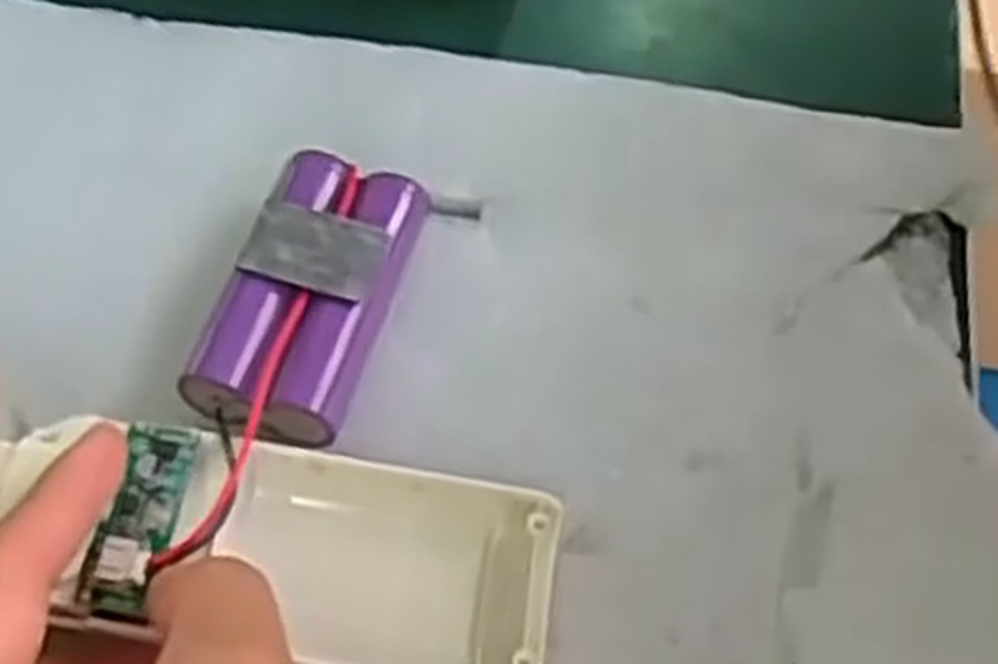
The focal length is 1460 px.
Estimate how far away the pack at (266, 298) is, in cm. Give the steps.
Opposite edges: (340, 156), (229, 426)
Real span ≈ 6.5 cm
Apparent span = sqrt((340 - 229)^2 + (426 - 156)^2) = 292 px
Distance = focal length * real span / apparent span = 1460 * 6.5 / 292 = 32.5 cm
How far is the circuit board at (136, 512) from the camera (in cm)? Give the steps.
Opposite edges: (168, 426), (104, 620)
Real span ≈ 3.9 cm
Apparent span = sqrt((168 - 104)^2 + (620 - 426)^2) = 204 px
Distance = focal length * real span / apparent span = 1460 * 3.9 / 204 = 27.9 cm
